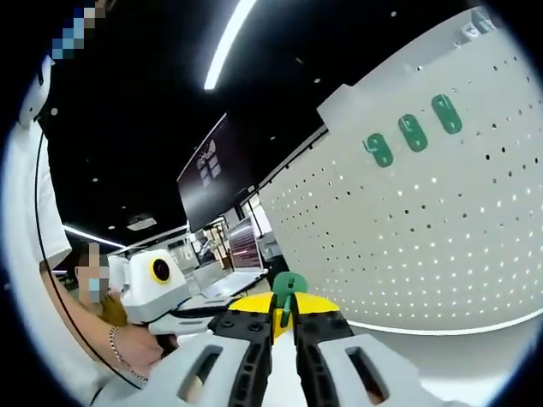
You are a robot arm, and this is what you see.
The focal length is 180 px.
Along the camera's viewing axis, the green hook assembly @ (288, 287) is 11.6 centimeters out.
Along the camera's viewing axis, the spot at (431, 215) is 15.3 centimeters out.
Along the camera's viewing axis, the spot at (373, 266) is 24.3 centimeters out.
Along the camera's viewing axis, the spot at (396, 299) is 21.2 centimeters out.
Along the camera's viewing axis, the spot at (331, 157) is 26.2 centimeters out.
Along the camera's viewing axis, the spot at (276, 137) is 352.5 centimeters out.
